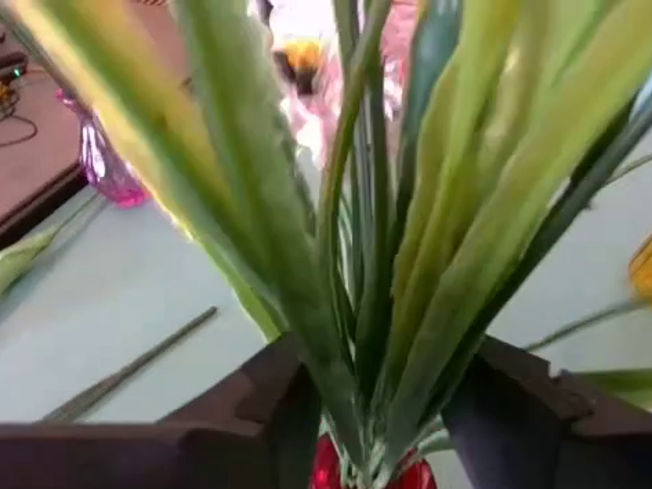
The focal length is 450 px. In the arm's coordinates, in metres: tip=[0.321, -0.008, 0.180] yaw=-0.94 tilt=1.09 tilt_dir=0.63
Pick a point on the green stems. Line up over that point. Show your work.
Green stems: pixel (375, 276)
Spot straight below the gripper: (386, 330)
Error right in the image ≈ -0.005 m
Error up in the image ≈ -0.008 m (measured in the arm's xy plane; from this camera angle, the point appears above the landing spot)
Image right, in the arm's axes = (cos(yaw), sin(yaw)) = (cos(-0.94), sin(-0.94)) = (0.590, -0.808)
Image up, in the arm's axes = (-sin(yaw), cos(yaw)) = (0.808, 0.590)
Move = error right · image right + error up · image up = -0.005 · (0.590, -0.808) + (-0.008) · (0.808, 0.590) = (-0.009, -0.001) m
Target = tip + move = (0.321, -0.008) + (-0.009, -0.001) = (0.312, -0.009) m
Distance to move = √((-0.009)² + (-0.001)²) = 0.009 m
Lined up to begin with (within 0.02 m)? 0.009 < 0.02, so yes
